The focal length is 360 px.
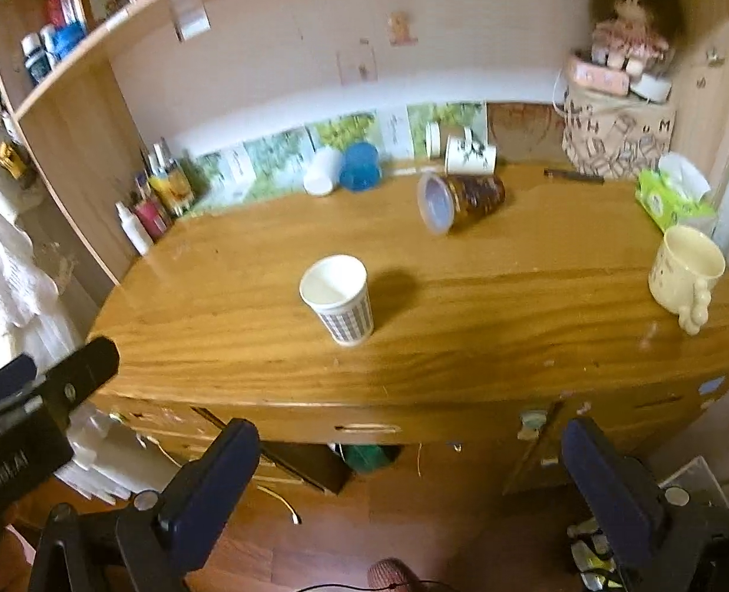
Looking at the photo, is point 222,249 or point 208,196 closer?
point 222,249

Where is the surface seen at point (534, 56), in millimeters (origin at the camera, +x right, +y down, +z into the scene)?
(295, -453, 511)

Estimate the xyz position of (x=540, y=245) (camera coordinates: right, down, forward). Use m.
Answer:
(0.241, -0.072, 0.458)

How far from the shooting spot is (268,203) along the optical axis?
2.288 ft

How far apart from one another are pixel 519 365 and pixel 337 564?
878mm

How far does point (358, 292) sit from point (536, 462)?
53.3 centimetres

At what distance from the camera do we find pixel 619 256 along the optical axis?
41.3cm

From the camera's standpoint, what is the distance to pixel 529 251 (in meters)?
0.456

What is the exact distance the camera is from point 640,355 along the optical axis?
315mm

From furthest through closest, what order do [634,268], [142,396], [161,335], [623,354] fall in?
[161,335] → [142,396] → [634,268] → [623,354]

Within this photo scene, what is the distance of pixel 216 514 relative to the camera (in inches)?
3.10

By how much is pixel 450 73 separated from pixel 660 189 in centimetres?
42.2

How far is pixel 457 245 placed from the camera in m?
0.491

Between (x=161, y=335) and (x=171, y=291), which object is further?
(x=171, y=291)

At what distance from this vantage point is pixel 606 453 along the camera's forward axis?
0.243 ft

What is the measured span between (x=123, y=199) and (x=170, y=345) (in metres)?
0.420

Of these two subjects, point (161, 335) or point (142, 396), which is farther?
point (161, 335)

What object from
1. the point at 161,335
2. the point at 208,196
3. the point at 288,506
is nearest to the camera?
the point at 161,335

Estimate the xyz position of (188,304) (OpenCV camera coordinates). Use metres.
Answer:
(-0.292, 0.011, 0.550)

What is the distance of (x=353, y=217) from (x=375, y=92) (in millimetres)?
267

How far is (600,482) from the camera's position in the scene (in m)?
0.071

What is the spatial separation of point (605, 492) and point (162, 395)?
0.514 meters

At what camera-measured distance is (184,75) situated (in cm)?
60.3
